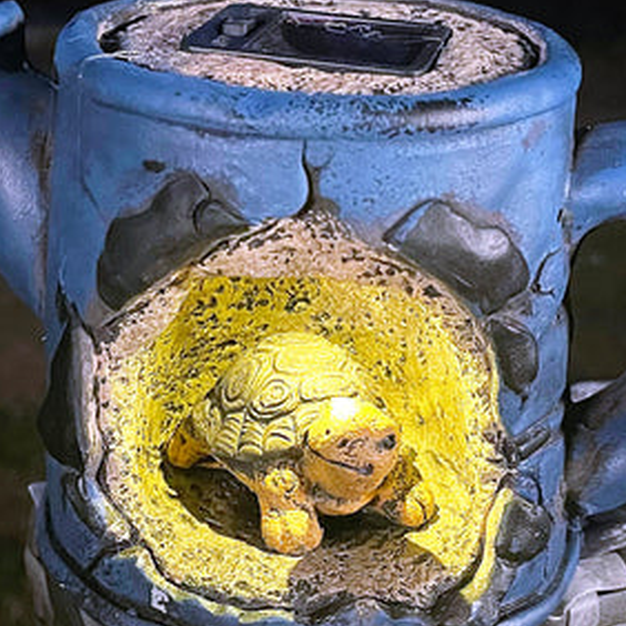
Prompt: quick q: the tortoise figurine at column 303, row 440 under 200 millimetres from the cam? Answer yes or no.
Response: no

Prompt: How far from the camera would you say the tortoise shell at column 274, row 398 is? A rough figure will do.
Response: 50 centimetres

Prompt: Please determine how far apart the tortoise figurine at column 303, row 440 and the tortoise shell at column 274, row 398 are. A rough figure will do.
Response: 1 centimetre

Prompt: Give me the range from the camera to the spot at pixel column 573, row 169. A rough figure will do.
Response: 47 centimetres

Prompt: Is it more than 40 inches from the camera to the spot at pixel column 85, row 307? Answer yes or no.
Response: no

